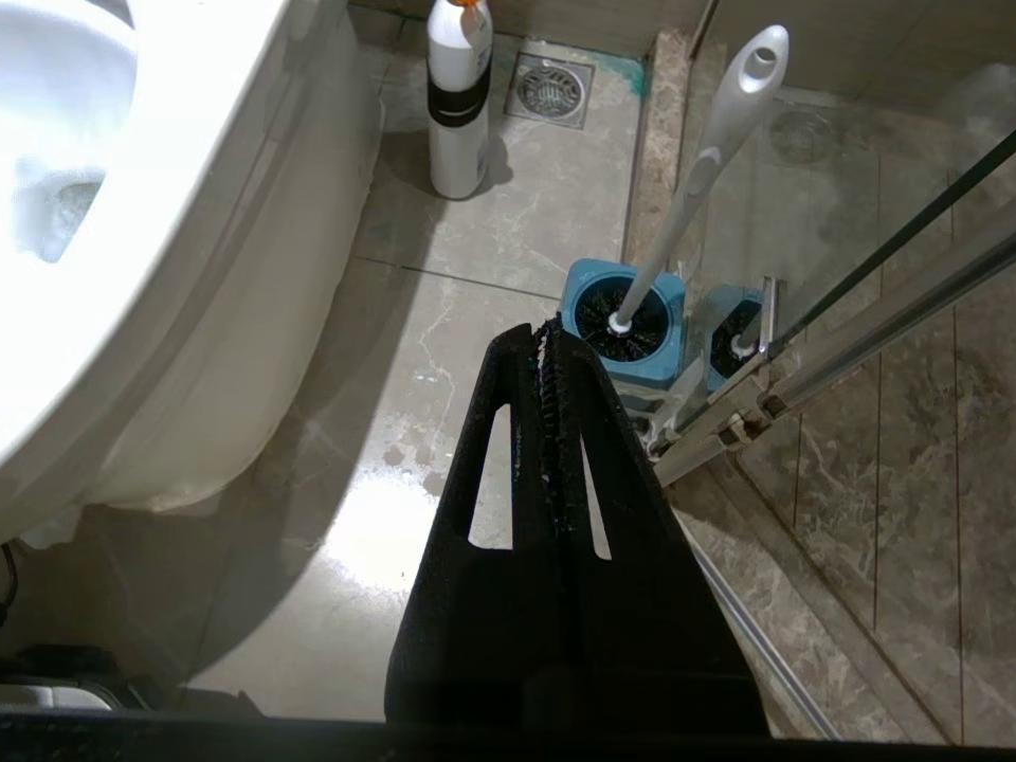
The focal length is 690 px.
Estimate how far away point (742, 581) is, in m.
0.614
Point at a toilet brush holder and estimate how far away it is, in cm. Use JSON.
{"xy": [622, 327], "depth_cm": 56.8}
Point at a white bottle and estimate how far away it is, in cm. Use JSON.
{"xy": [458, 100], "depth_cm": 64.8}
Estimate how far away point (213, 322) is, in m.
0.484
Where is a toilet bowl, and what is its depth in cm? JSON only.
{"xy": [141, 319], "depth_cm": 33.0}
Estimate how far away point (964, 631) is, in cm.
64.2
